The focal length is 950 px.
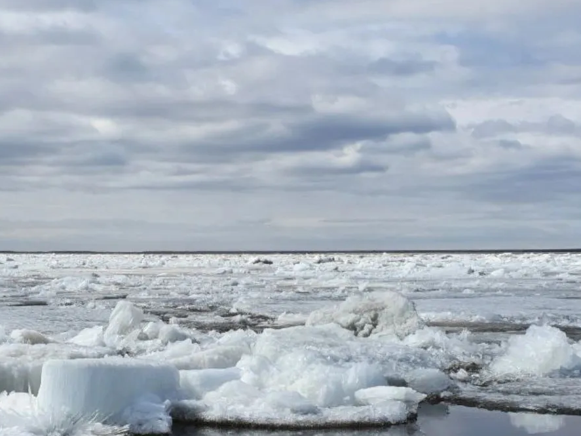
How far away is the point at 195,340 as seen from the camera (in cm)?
1286

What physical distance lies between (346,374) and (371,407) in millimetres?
713

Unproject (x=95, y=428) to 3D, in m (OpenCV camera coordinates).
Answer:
(-1.56, 1.68, 7.39)

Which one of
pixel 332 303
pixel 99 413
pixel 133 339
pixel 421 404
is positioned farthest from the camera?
pixel 332 303

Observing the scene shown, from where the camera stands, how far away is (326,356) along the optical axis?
10793 millimetres

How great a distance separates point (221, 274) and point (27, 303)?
21.6m

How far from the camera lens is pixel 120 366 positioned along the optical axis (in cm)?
794

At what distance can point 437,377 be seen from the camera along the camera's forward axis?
1035cm

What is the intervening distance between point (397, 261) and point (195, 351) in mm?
53968

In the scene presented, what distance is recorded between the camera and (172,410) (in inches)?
336

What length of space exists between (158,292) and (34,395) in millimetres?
19752

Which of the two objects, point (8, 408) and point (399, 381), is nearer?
point (8, 408)

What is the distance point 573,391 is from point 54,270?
142 ft

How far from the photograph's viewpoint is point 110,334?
12.5 meters

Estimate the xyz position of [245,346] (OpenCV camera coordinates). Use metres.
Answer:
(-0.52, 1.50, 10.95)

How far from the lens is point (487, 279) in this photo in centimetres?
3660

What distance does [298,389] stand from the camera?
9.08 metres

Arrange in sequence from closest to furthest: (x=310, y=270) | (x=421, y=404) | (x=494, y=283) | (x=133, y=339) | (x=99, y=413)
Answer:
(x=99, y=413) < (x=421, y=404) < (x=133, y=339) < (x=494, y=283) < (x=310, y=270)

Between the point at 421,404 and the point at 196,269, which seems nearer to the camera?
the point at 421,404

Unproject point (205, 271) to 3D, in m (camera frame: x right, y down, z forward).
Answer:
(-4.38, 2.77, 48.42)

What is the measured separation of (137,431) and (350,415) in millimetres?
1929

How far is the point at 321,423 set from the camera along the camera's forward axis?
8286 millimetres
